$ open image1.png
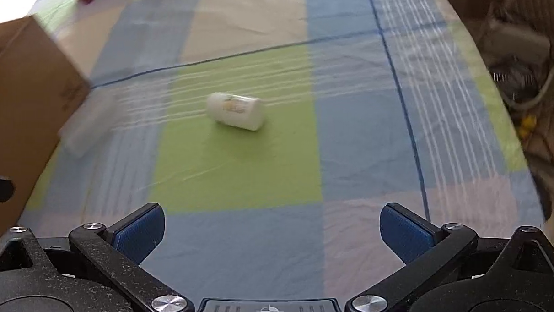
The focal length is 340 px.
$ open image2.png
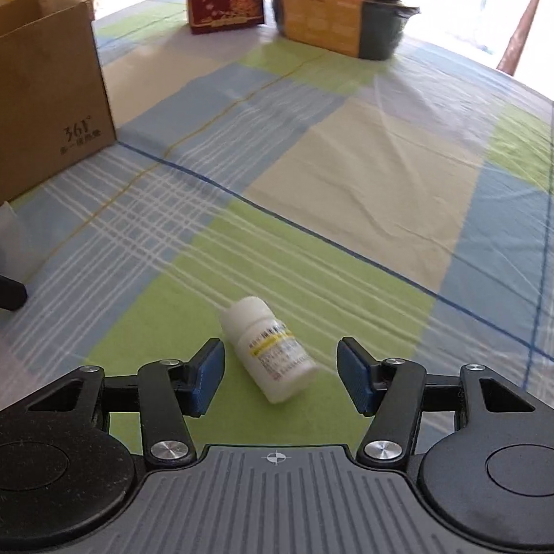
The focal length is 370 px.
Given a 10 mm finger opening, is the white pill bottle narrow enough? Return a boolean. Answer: false
